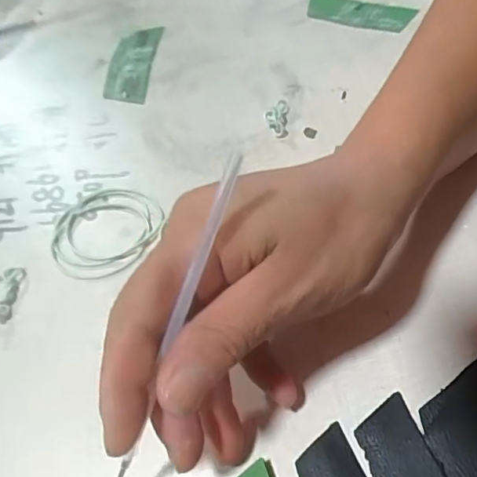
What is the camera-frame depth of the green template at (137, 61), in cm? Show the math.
Opposite edges: (142, 29), (123, 102)
Real span across the line of sight ≈ 5.0 cm
Apparent span = √((142 − 123)² + (102 − 29)²) = 75 px
Focal length ≈ 530 px
Distance from the camera = focal length × real span ÷ apparent span = 530 × 5.0 ÷ 75 = 35.3 cm
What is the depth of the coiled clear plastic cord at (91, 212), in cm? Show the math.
Opposite edges: (53, 234), (160, 234)
Real span across the line of sight ≈ 5.7 cm
Apparent span = 160 − 53 = 107 px
Distance from the camera = focal length × real span ÷ apparent span = 530 × 5.7 ÷ 107 = 28.2 cm
